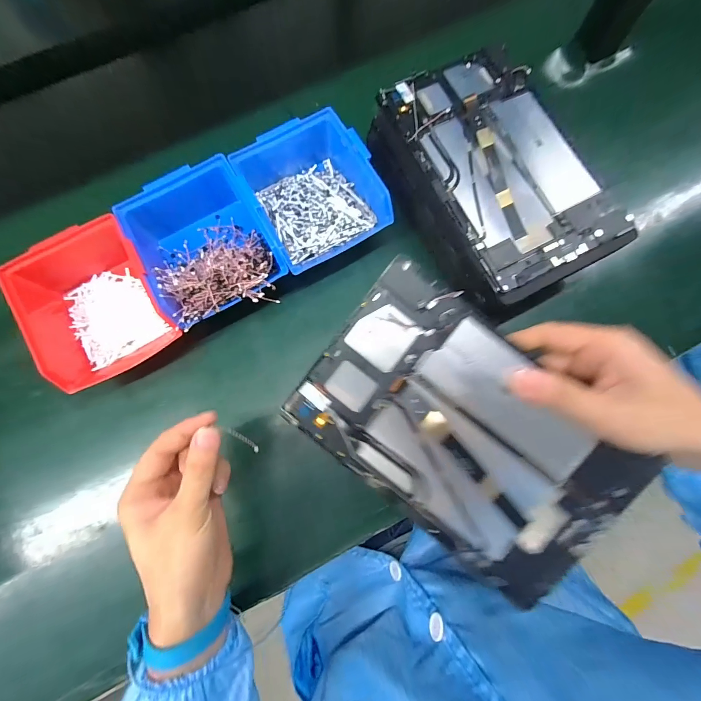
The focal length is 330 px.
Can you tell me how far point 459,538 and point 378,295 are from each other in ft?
0.633

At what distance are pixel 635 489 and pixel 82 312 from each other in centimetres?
52.7

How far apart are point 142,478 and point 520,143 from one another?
0.436 m

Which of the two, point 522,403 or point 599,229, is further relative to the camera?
point 599,229

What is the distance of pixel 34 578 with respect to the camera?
0.316m

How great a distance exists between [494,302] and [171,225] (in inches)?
13.94

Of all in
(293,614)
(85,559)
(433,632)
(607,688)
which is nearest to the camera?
(607,688)

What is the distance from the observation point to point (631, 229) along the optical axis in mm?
306

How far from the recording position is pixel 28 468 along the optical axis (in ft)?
1.404

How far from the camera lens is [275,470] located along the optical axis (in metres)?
0.345

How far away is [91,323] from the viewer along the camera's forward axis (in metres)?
0.356

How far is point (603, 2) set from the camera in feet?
1.226

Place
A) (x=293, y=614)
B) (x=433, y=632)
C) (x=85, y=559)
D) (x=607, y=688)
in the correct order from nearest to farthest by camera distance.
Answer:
1. (x=607, y=688)
2. (x=433, y=632)
3. (x=85, y=559)
4. (x=293, y=614)

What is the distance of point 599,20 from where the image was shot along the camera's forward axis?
0.383 metres

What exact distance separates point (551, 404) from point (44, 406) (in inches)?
23.50

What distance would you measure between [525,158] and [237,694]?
525 mm

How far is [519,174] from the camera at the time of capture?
32.1 centimetres

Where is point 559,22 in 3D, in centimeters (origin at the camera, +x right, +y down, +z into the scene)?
(27.4, -42.9, 43.5)

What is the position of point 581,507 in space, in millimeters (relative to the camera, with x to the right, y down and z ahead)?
(168, 114, 242)

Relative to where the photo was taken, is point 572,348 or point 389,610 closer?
point 572,348

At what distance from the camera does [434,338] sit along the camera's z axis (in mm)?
242

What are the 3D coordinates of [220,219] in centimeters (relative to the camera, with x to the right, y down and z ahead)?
(-15.0, -15.1, 38.3)
